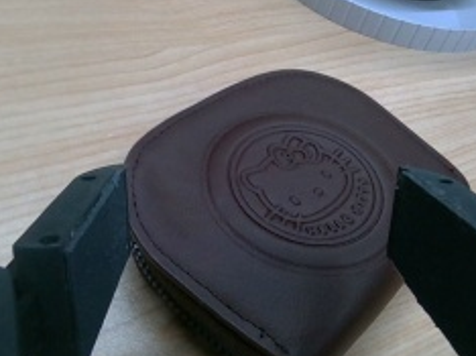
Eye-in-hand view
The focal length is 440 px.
What's the grasp width for the brown embossed leather coin pouch at (263, 169)?
86 mm
Say the depth of the brown embossed leather coin pouch at (263, 169).
140 mm
